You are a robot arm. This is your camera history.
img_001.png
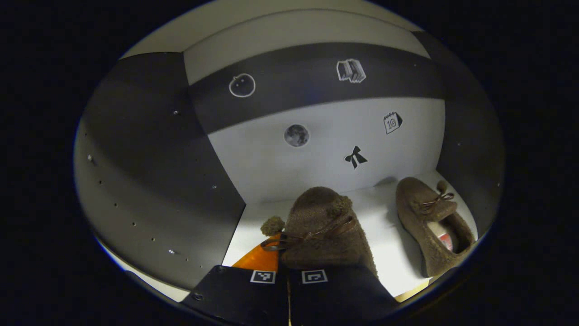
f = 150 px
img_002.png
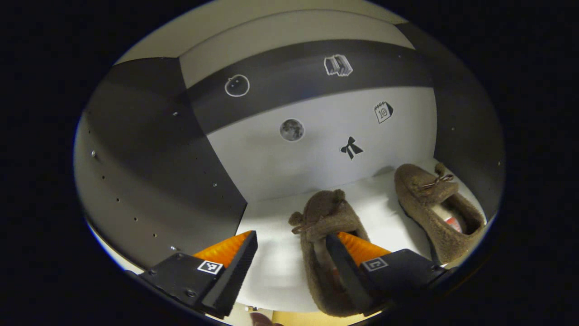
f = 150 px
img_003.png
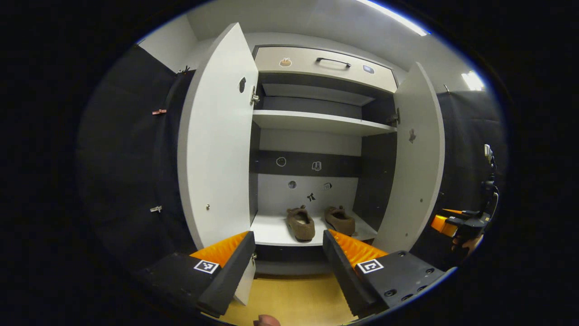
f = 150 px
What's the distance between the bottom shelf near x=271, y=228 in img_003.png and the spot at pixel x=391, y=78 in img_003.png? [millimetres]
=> 854 millimeters
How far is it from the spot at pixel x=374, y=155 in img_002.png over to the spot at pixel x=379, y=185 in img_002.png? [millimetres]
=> 72 millimeters
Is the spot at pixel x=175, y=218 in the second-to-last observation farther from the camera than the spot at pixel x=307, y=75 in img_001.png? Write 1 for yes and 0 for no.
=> 0
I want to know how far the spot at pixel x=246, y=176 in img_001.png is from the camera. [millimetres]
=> 281 millimeters
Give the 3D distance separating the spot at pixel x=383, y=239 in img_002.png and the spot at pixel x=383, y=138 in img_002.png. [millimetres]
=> 203 millimeters
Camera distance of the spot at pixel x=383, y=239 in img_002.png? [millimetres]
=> 153 millimeters
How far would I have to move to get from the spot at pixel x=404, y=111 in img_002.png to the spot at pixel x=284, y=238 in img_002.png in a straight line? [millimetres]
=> 349 millimeters
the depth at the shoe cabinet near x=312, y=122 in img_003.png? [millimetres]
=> 465 millimeters
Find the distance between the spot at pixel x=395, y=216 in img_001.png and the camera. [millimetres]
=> 195 millimeters
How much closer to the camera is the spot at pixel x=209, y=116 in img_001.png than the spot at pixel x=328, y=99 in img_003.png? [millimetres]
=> 409 millimeters
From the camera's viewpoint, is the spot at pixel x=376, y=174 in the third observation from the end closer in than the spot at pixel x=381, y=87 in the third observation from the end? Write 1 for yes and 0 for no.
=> 0
